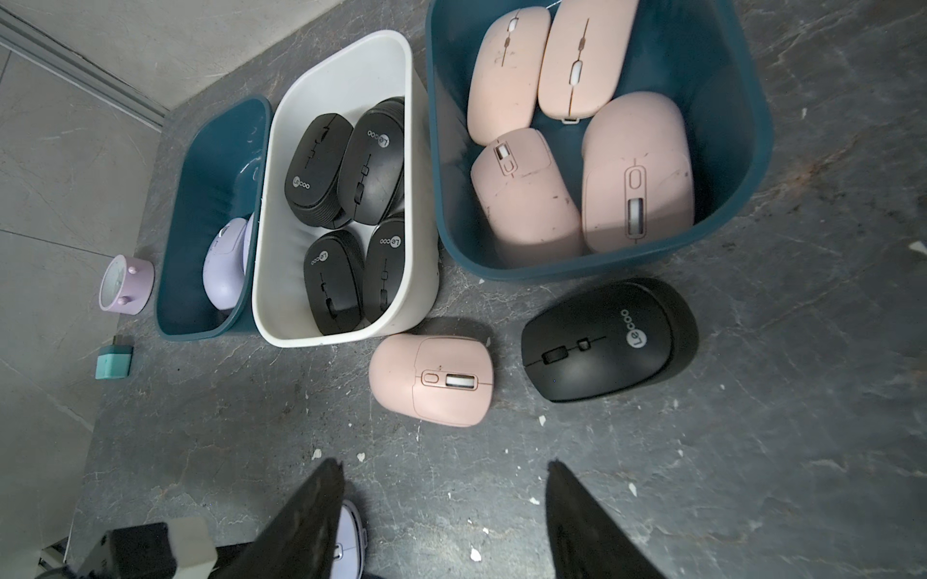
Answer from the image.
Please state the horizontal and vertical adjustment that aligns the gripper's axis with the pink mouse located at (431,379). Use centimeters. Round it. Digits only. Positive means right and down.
-1, 6
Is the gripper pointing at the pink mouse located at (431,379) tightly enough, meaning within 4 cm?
No.
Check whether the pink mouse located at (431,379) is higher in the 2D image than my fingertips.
Yes.
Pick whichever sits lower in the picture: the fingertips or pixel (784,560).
Pixel (784,560).
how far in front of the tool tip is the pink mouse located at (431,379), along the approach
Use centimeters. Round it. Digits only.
11
